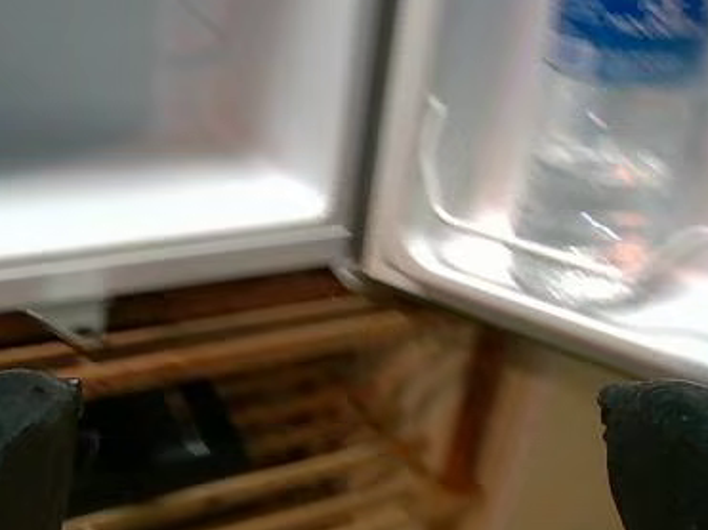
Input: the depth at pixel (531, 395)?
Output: 0.576 meters
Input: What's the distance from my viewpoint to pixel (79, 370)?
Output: 0.396 meters
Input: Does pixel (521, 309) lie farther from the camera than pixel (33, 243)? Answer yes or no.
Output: no
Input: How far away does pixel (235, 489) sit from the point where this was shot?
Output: 0.570 meters
